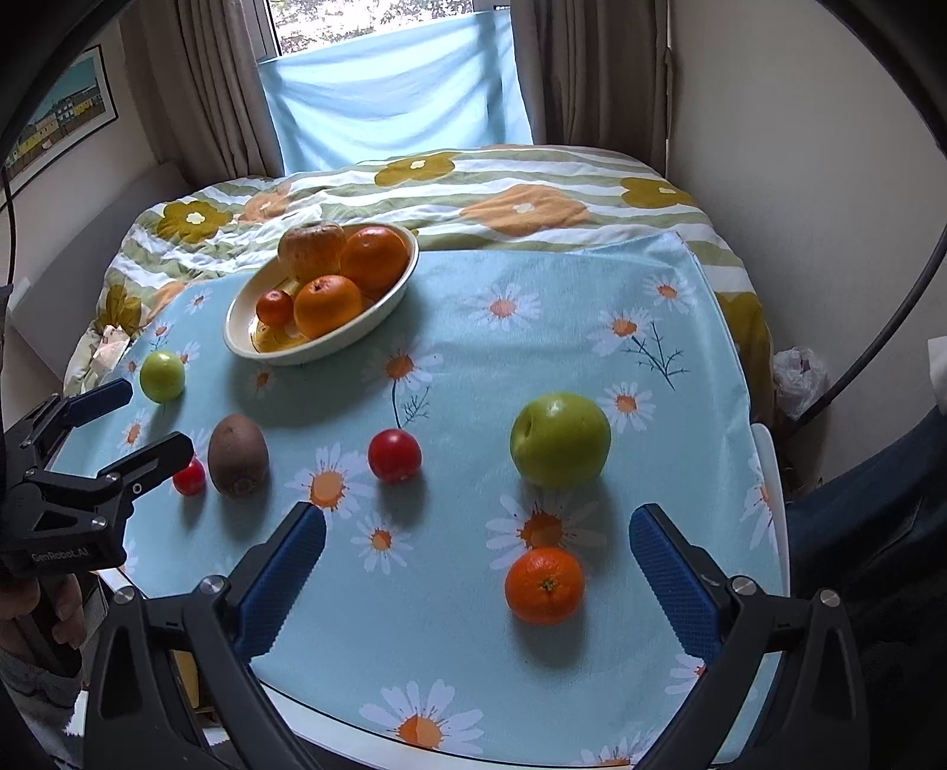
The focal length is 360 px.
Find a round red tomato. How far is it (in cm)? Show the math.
Pixel: (395, 454)
Endpoints: (368, 464), (420, 446)
Size in pixels = √((420 − 368)² + (464 − 446)²) = 55 px
True size ≈ 3.2 cm
Distance = focal length × true size ÷ size in pixels = 360 × 3.2 ÷ 55 = 20.9 cm
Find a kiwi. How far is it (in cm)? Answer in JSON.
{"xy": [238, 454], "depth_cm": 19.8}
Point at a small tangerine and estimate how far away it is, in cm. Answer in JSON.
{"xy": [544, 584], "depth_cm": 14.5}
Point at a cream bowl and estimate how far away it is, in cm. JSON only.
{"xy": [236, 331], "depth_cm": 28.8}
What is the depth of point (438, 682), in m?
0.144
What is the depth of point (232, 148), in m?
1.027
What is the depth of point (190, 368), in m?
0.308
